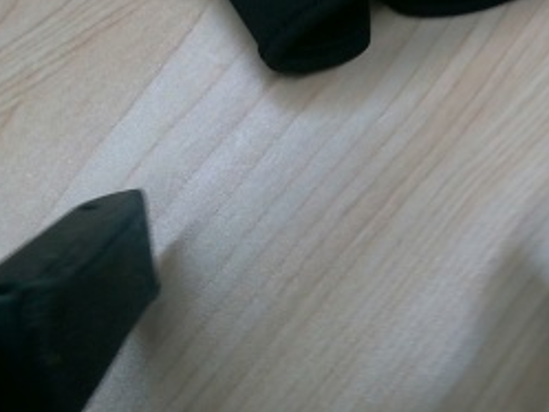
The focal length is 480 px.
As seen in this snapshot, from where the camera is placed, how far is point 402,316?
0.313 ft

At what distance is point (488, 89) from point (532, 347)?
6.1cm

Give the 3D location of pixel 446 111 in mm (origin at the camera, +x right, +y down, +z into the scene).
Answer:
(41, -23, 111)

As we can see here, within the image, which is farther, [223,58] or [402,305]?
[223,58]

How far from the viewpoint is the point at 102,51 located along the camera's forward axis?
0.12 meters

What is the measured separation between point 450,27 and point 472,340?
78 mm

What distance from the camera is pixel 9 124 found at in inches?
4.64

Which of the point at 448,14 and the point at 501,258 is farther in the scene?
the point at 448,14

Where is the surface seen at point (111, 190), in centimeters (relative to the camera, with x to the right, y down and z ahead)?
(-3.5, -0.3, 11.0)

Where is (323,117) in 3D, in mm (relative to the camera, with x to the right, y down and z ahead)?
(12, -21, 113)

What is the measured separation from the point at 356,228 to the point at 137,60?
0.07 meters

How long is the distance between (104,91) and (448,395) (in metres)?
0.10

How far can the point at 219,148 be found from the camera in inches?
4.40

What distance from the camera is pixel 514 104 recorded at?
11.0 centimetres

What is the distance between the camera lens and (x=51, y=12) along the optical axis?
0.422 feet

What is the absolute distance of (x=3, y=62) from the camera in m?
0.12

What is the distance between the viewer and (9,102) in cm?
12.0

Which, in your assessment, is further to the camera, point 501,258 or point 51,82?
point 51,82

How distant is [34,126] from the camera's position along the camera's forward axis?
11.7 centimetres

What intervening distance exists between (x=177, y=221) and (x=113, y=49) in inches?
1.92

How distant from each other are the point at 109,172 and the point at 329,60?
57 mm
